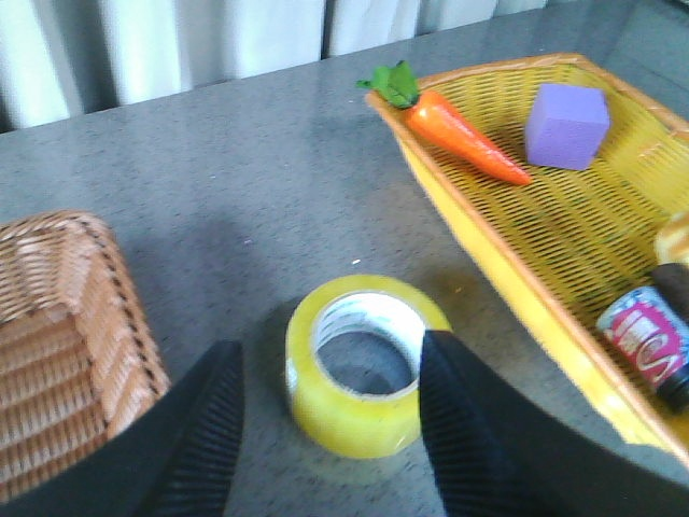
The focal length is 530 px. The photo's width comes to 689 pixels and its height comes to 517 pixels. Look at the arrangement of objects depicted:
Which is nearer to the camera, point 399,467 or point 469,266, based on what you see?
point 399,467

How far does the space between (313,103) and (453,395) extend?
555 millimetres

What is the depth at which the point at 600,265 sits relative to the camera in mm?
458

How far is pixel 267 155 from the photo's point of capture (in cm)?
54.8

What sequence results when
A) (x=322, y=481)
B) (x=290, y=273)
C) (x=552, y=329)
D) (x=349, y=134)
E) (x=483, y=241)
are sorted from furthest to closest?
(x=349, y=134)
(x=290, y=273)
(x=483, y=241)
(x=552, y=329)
(x=322, y=481)

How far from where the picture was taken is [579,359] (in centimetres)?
34.9

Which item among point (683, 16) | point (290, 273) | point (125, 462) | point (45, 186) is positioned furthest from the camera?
point (683, 16)

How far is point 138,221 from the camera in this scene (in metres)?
0.469

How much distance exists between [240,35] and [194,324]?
0.361m

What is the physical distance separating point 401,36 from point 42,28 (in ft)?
1.374

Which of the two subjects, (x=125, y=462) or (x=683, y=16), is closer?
(x=125, y=462)

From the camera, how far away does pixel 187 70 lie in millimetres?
598

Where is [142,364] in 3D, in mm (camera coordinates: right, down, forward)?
(-117, 75, 307)

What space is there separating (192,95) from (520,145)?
1.209ft

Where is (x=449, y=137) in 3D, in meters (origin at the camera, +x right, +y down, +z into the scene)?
(0.100, -0.093, 0.507)

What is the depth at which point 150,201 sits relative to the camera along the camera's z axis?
1.599 feet

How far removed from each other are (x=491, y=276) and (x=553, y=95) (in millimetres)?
234

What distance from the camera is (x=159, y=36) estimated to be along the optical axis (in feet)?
1.799

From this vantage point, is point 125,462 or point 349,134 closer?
point 125,462

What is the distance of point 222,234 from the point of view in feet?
1.540

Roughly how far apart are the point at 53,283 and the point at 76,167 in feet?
0.553

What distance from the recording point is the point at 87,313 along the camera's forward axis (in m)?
0.370

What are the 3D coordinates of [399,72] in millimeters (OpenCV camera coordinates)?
(53, -158, 516)
